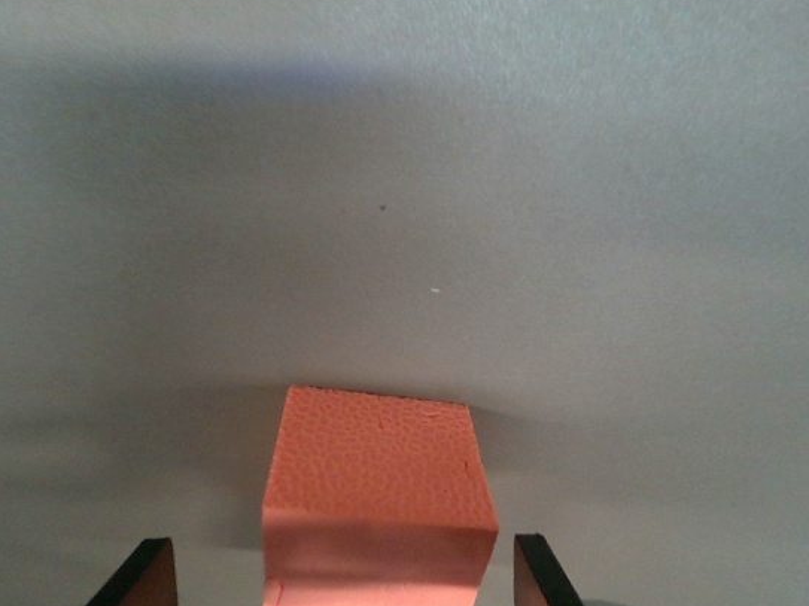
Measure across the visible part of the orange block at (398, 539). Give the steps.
Real size ≈ 5.5 cm
Edges: (264, 529), (491, 546)
Size in the image = √((491 - 264)² + (546 - 529)²) = 228 px
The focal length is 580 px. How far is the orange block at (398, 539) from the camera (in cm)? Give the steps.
Depth = focal length · real size / size in the image = 580 · 5.5 / 228 = 14.0 cm
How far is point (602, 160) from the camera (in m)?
0.153
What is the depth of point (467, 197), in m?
0.158
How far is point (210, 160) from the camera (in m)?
0.155
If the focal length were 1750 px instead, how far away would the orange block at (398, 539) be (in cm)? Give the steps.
Depth = focal length · real size / size in the image = 1750 · 5.5 / 228 = 42.2 cm
